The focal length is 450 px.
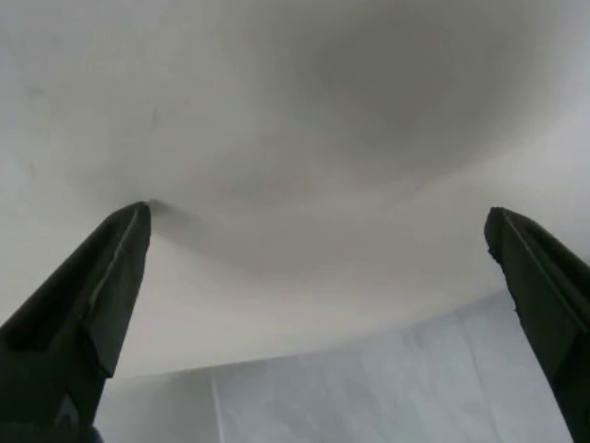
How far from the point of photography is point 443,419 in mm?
646

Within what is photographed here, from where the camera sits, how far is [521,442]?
1.889ft

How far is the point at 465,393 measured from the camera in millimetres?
630

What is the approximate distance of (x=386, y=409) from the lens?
0.708 metres

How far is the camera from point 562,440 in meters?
0.544

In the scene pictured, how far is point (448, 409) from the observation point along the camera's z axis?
644mm

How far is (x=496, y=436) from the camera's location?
595 mm

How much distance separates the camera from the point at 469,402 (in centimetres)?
62.6

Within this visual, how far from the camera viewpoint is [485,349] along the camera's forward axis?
61.8 centimetres
